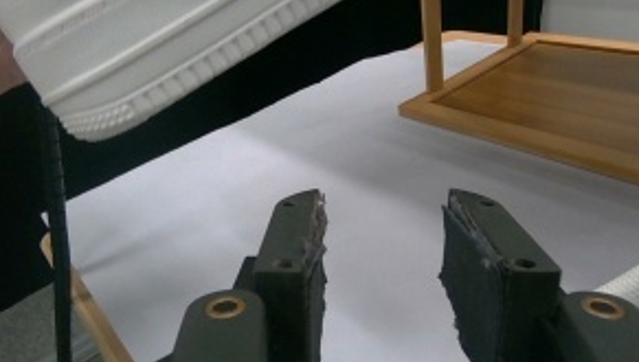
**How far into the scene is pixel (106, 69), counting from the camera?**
14.8 cm

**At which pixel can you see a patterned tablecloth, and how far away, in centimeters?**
not in view

